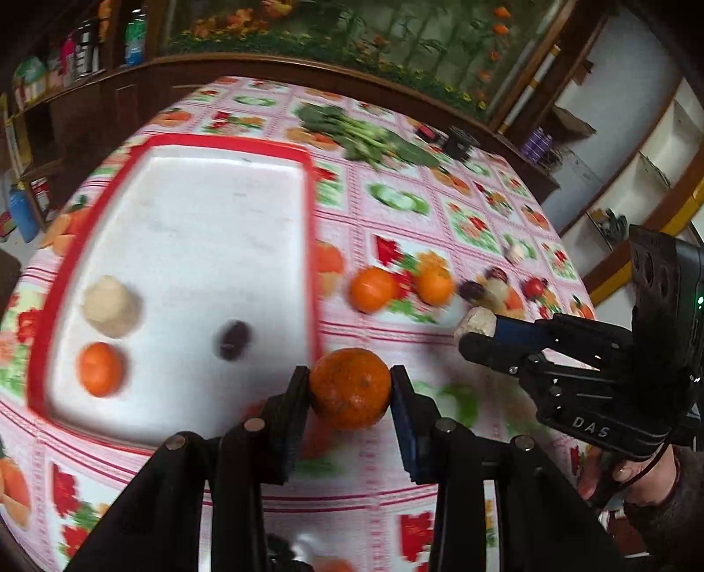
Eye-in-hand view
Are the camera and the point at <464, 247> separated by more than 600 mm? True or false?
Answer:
false
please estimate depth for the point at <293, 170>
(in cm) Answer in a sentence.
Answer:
Seen from the camera, the point at <293, 170> lies at a depth of 27.9 cm.
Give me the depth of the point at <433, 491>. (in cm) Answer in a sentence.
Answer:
The point at <433, 491> is at a depth of 15.2 cm.
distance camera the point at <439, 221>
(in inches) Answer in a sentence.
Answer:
The depth of the point at <439, 221> is 12.6 in.
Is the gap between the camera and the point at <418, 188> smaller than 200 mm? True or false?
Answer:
false
